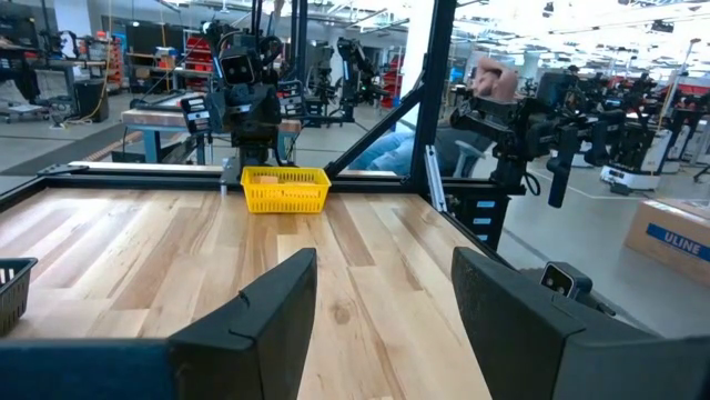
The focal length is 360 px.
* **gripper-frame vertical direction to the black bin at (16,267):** down
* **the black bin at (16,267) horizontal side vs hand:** left
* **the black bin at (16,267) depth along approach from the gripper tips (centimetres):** 19
